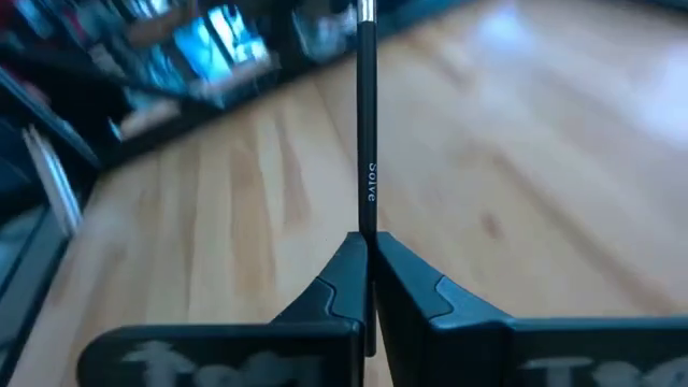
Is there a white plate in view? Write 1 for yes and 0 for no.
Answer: 0
